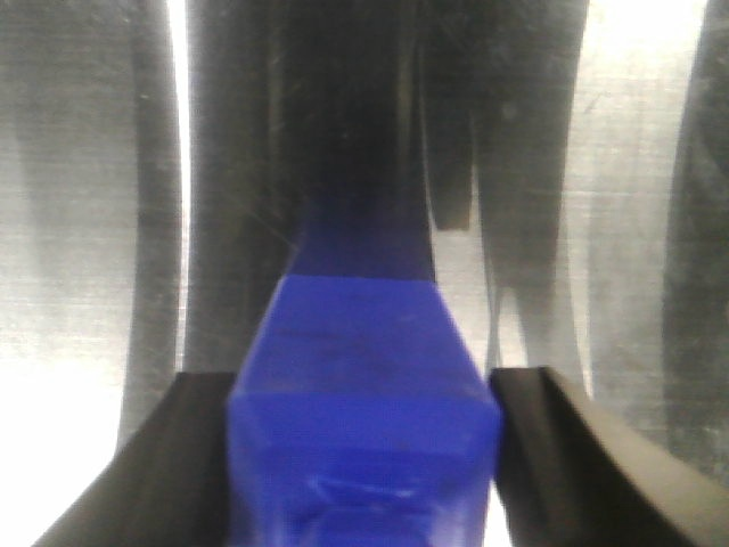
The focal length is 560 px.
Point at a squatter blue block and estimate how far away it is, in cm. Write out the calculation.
Pixel: (366, 416)
Opposite edges: (228, 410), (499, 410)
Apparent size = 499 − 228 = 271 px
Actual size ≈ 4.1 cm
Distance from the camera = focal length × actual size / apparent size = 560 × 4.1 / 271 = 8.5 cm
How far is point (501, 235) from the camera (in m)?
0.158
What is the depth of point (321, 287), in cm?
14.4
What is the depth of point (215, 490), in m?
0.080
